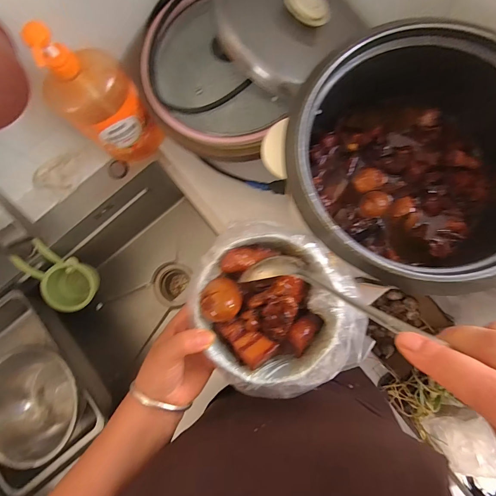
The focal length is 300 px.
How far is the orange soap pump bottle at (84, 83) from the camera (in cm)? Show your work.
Endpoints: (21, 32), (160, 145)
True size ≈ 29.1 cm
Size in the image = √((160 − 21)² + (145 − 32)²) = 179 px
Distance from the camera = focal length × true size ÷ size in the image = 300 × 29.1 ÷ 179 = 48.8 cm
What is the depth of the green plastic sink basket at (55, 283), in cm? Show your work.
Endpoints: (9, 254), (92, 300)
True size ≈ 20.6 cm
Size in the image = √((92 − 9)² + (300 − 254)²) = 95 px
Distance from the camera = focal length × true size ÷ size in the image = 300 × 20.6 ÷ 95 = 65.1 cm
